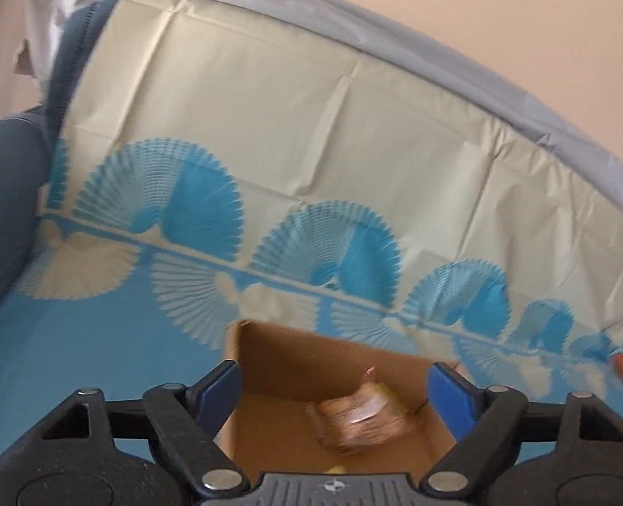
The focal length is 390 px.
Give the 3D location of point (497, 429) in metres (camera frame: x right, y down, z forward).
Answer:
(0.041, 0.039, 0.072)

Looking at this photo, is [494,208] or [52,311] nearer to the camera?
[52,311]

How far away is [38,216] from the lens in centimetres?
47.4

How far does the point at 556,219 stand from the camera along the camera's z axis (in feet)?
2.43

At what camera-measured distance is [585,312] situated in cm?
84.3

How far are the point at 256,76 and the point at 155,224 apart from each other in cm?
27.3

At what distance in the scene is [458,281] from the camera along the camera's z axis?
2.336 feet

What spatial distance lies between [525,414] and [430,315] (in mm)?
669

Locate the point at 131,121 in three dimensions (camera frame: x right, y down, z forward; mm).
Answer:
(-275, -201, 514)

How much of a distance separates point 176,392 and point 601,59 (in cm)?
118.5

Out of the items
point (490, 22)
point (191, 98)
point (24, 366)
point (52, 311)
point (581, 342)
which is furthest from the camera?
point (581, 342)

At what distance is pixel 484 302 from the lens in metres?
0.74

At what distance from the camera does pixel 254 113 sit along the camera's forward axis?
0.56m

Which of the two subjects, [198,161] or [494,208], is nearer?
[198,161]

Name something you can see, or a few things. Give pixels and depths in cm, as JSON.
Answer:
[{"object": "box", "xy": [298, 370], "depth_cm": 40.1}]

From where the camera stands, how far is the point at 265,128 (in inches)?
22.40

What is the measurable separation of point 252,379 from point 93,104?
463 millimetres

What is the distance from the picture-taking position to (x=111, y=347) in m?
0.41
